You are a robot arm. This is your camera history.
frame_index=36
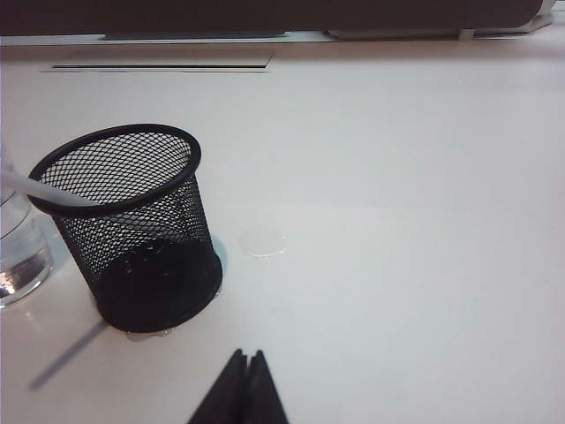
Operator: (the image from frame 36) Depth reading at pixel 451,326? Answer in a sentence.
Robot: Pixel 451,326 is at a depth of 0.238 m.
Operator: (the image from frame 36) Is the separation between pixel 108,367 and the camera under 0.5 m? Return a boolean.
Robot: True
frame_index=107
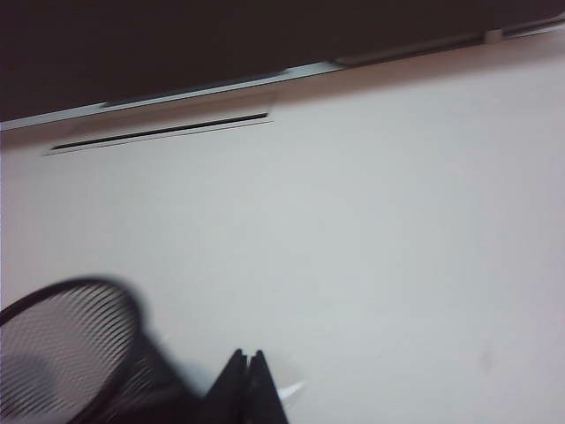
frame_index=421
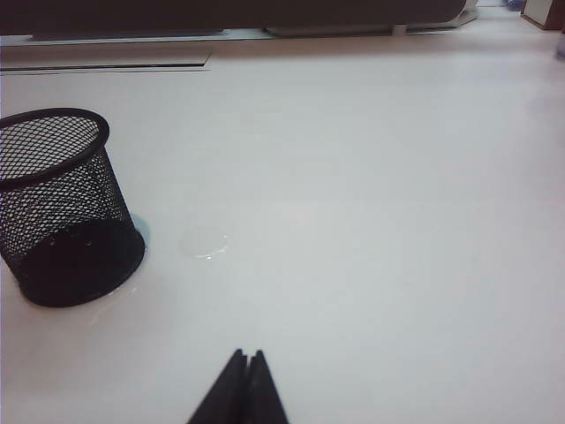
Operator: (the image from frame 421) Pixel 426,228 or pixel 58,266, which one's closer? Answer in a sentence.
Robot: Weighing pixel 58,266 against pixel 426,228 for camera distance, the nearer is pixel 58,266.
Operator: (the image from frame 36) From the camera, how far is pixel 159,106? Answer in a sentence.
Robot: The depth of pixel 159,106 is 0.523 m.
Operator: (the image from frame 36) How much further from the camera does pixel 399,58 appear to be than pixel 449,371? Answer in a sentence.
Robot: The difference in camera distance, pixel 399,58 minus pixel 449,371, is 0.412 m.
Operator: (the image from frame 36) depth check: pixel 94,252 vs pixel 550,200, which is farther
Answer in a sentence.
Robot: Of the pair pixel 94,252 and pixel 550,200, the one farther out is pixel 550,200.
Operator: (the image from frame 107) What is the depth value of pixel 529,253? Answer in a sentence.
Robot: From the lens, pixel 529,253 is about 0.267 m away.
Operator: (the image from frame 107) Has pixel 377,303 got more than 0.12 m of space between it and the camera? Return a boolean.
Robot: True
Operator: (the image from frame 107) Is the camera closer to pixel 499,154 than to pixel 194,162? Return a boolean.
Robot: True
